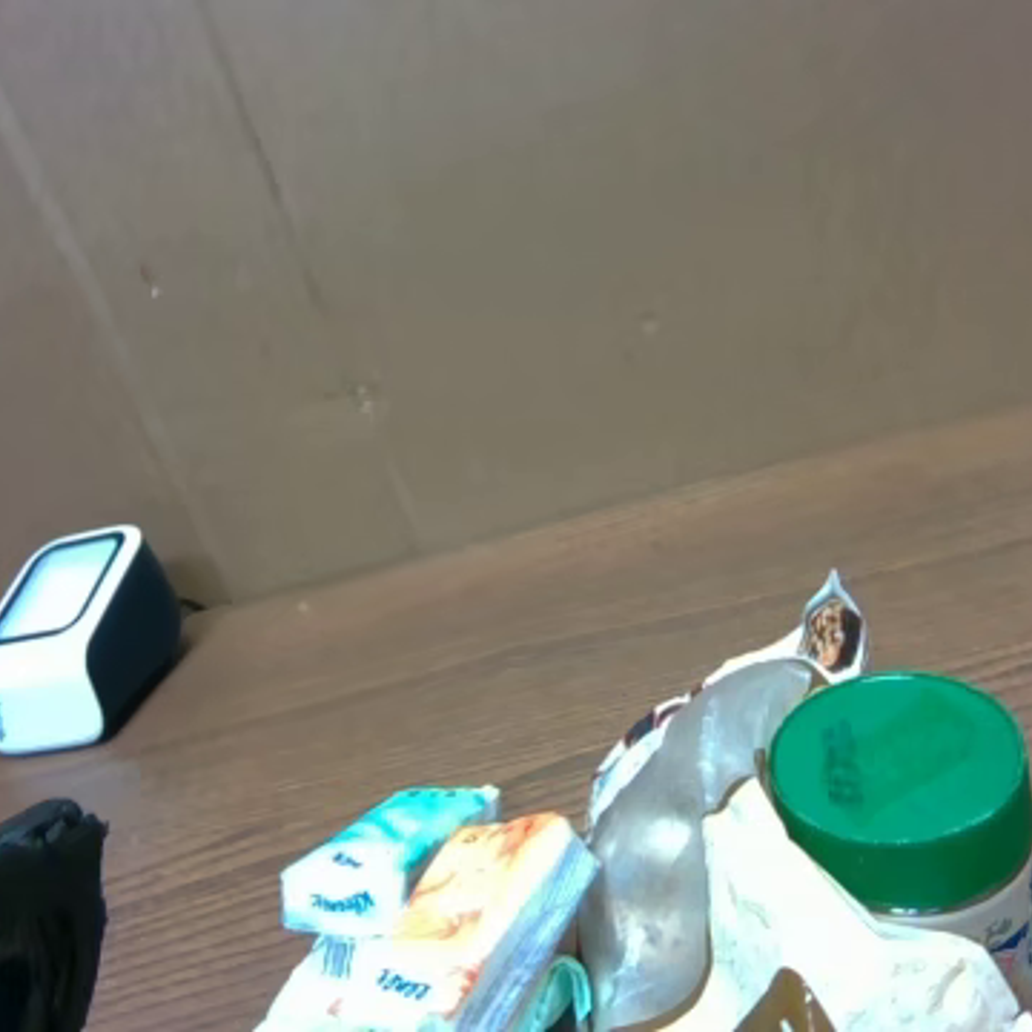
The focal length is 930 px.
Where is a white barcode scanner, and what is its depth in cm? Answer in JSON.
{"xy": [73, 655], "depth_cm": 51.8}
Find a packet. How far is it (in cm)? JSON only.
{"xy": [348, 878], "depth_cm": 31.0}
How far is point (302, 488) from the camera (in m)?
0.636
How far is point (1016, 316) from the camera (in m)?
0.582
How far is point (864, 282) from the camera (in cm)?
57.2
